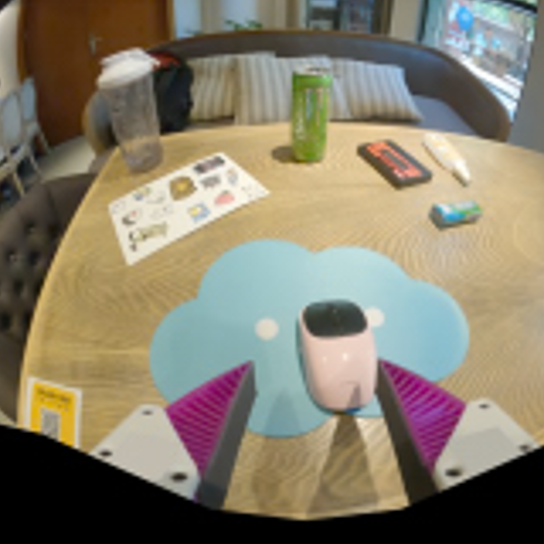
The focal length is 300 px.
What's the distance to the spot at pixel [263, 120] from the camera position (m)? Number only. 1.019
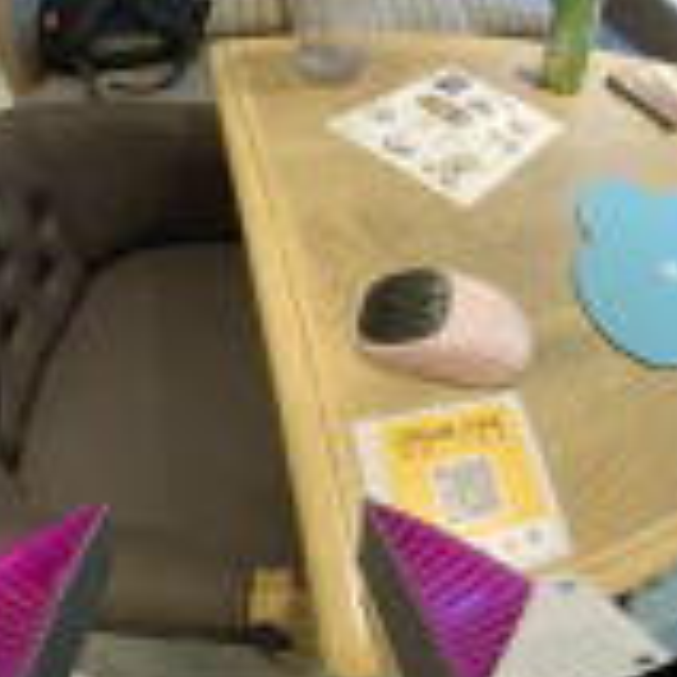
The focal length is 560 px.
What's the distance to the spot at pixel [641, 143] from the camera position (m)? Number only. 0.531
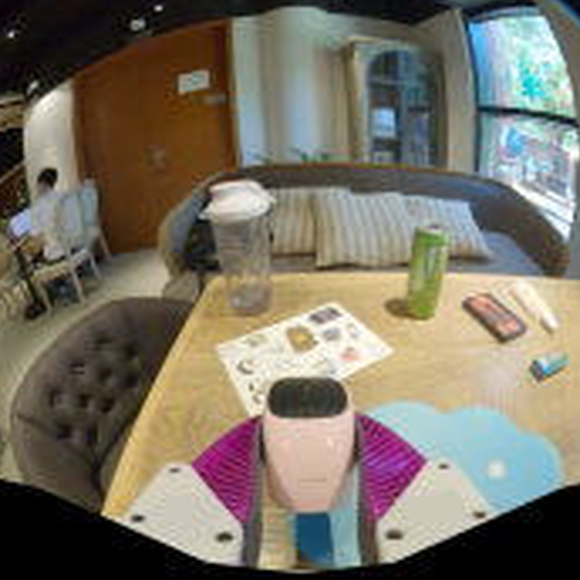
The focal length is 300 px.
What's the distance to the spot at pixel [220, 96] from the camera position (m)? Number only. 2.502
